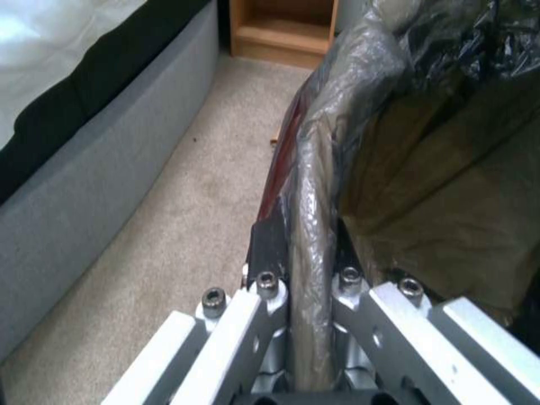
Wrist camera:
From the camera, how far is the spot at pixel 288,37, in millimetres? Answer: I'd estimate 1071 mm.
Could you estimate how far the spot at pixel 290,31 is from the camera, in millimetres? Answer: 1104 mm or so.
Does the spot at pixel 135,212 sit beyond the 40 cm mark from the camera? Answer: Yes
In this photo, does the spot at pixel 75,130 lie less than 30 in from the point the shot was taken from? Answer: Yes
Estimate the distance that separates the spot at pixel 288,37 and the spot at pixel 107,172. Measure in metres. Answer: That's roughly 0.798 m.
